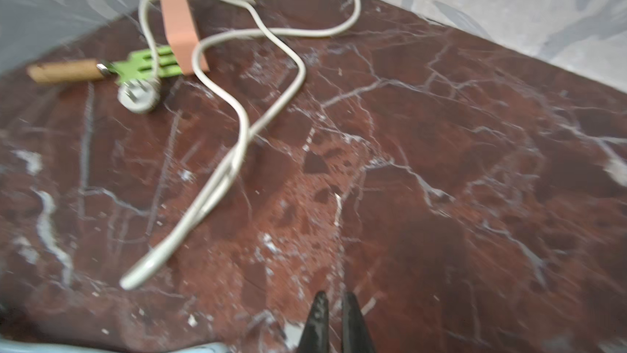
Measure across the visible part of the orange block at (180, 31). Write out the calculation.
Real span ≈ 3.3 cm
Edges: (166, 36), (195, 27)
Span in pixels = √((195 − 166)² + (36 − 27)²) = 30 px
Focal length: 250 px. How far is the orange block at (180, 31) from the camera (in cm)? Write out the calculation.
Distance = focal length × real span ÷ span in pixels = 250 × 3.3 ÷ 30 = 27.5 cm
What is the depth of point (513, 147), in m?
0.232
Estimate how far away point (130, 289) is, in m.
0.193
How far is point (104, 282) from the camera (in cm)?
19.8
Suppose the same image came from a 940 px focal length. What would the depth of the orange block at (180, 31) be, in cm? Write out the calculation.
Distance = focal length × real span ÷ span in pixels = 940 × 3.3 ÷ 30 = 103.4 cm
